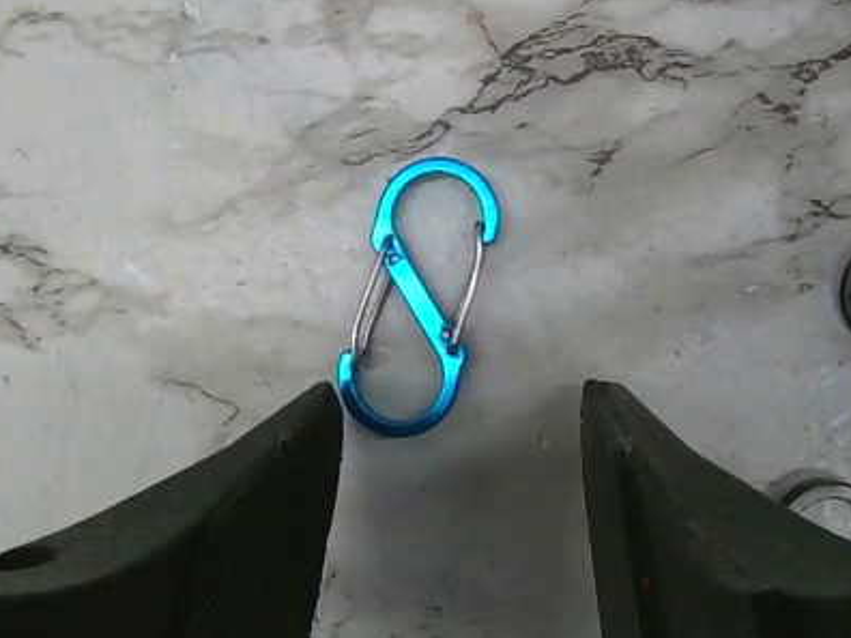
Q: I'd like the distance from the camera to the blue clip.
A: The blue clip sits about 155 mm away.
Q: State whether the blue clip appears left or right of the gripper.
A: Easy: left.
